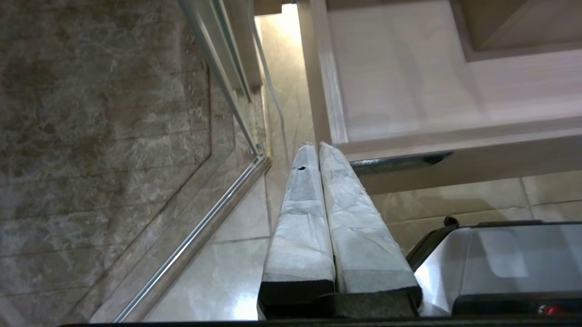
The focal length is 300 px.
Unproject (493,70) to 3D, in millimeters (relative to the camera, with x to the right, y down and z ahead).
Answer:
(319, -154, 450)

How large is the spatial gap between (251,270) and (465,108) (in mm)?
499

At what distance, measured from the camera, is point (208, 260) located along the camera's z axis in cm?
63.1

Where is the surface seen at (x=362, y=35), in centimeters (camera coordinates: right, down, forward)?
(11.8, -21.4, 46.8)

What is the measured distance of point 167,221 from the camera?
63.9 cm

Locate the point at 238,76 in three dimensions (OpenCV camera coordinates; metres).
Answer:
(-0.099, -0.186, 0.584)

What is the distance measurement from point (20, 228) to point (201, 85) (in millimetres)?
511

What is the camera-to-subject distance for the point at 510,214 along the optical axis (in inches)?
25.47

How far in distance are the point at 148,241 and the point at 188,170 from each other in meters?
0.173

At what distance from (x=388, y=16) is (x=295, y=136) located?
32.5 centimetres

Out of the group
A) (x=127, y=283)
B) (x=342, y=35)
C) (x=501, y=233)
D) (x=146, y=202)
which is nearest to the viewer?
(x=501, y=233)

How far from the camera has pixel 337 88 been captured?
31.3 cm

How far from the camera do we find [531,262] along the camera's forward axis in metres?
0.396

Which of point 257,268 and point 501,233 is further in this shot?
point 257,268

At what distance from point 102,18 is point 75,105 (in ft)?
0.836

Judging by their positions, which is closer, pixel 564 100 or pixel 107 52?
pixel 564 100

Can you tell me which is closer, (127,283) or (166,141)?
(127,283)

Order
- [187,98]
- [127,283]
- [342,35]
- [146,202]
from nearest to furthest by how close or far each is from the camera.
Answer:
[342,35], [127,283], [146,202], [187,98]

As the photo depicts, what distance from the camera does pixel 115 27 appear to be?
0.776 metres

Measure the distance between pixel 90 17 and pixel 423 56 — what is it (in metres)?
0.844

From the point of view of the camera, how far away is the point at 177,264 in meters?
0.601

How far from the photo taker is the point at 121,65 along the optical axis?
0.748m

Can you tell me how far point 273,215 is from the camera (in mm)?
660
